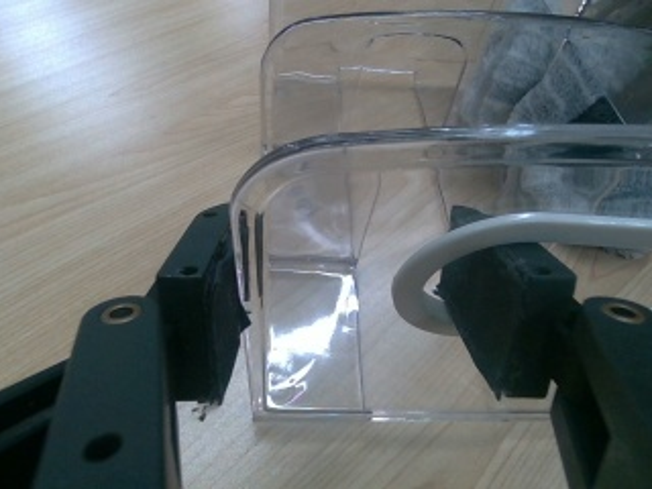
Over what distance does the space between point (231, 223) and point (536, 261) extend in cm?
6.1

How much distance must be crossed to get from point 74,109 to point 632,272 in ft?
1.120

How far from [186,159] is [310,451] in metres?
0.174

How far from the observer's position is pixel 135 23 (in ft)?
1.114

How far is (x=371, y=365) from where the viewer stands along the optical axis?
194 millimetres

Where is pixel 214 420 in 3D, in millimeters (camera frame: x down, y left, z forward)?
(70, 44, 175)

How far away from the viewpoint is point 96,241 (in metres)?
0.219

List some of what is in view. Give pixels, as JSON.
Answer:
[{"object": "white cable", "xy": [600, 233]}]

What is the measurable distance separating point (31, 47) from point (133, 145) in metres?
0.136

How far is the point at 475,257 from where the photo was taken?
0.310ft

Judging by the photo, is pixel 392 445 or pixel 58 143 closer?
pixel 392 445

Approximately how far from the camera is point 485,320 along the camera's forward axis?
9.0cm

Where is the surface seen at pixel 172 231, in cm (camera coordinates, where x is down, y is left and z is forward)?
(-0.7, 8.0, 22.6)

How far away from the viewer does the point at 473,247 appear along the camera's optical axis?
0.092 meters

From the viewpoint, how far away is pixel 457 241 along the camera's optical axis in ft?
0.300

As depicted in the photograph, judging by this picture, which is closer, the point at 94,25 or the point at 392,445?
the point at 392,445

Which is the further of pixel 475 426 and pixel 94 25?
pixel 94 25

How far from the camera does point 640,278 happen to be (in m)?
0.235
